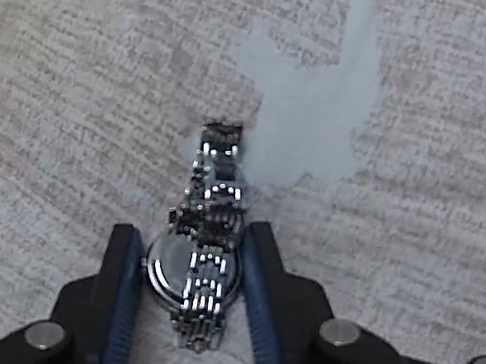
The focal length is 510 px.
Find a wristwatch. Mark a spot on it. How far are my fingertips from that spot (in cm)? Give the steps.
Where the fingertips would meet: pixel (196, 246), depth ≈ 12.9 cm
Wristwatch: pixel (191, 263), depth ≈ 10.4 cm
Forward = object depth − fingertip depth = 10.4 − 12.9 = -2.5 cm
Right of the fingertips ≈ -0.1 cm
Down from the fingertips ≈ -0.3 cm
Distance = √(forward² + right² + down²) = √((-2.5)² + (-0.1)² + (-0.3)²) = 2.5 cm
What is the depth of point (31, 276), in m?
0.11
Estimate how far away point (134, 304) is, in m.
0.10
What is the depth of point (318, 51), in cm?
12.0
